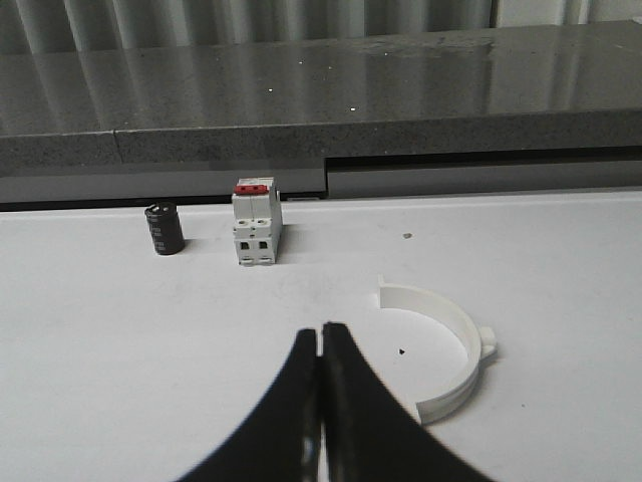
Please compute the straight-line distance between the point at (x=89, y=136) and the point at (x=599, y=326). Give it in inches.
20in

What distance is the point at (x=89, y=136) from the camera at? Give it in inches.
21in

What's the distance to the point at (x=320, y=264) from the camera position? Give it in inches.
18in

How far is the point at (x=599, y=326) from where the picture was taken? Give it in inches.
15in

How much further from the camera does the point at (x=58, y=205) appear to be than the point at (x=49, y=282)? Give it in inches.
6in

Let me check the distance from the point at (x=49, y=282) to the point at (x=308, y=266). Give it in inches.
10in

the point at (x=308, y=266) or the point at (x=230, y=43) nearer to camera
the point at (x=308, y=266)

